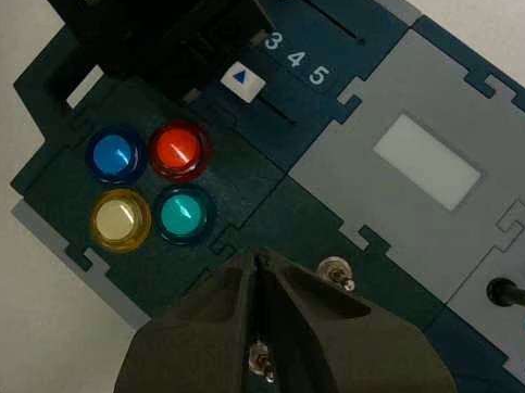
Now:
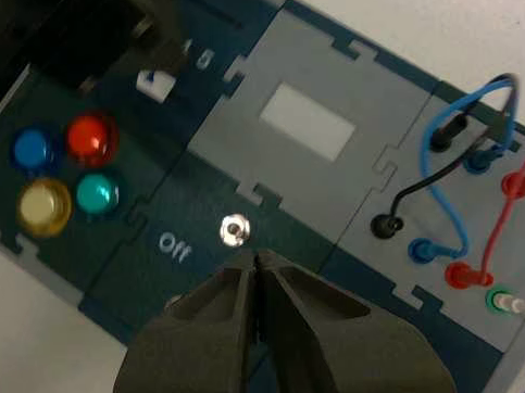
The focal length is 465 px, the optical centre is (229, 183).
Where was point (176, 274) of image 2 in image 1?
hidden
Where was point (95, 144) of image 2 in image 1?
[184, 159]
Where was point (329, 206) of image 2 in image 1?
[443, 262]
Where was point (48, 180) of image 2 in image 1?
[128, 192]
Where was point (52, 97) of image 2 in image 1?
[139, 96]
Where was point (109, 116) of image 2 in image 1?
[202, 129]
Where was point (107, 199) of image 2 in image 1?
[192, 221]
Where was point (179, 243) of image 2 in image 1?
hidden
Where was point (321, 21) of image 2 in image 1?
[455, 48]
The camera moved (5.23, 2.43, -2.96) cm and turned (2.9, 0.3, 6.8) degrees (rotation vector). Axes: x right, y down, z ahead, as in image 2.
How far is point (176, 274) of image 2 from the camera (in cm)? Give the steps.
Same point in image 1: hidden, so can't triangulate
Depth by eye ≈ 25.3 cm
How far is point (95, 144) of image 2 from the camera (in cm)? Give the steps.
Same point in image 1: (184, 159)
Lens distortion: small
Corrected for the turn = (184, 159) rotated by (-2.9, -0.3, -6.8) degrees = (180, 188)
Parallax in x = 180 - 95 = 85 px
Pixels from centre = 180 - 229 = -49 px
Depth = (focal length * move right - pixels from centre * move ahead) / parallax = (465 * 5.23 - (-49) * (-2.96)) / 85 = (2431.95 - 145.04) / 85 = 2286.91 / 85 = 26.9 cm
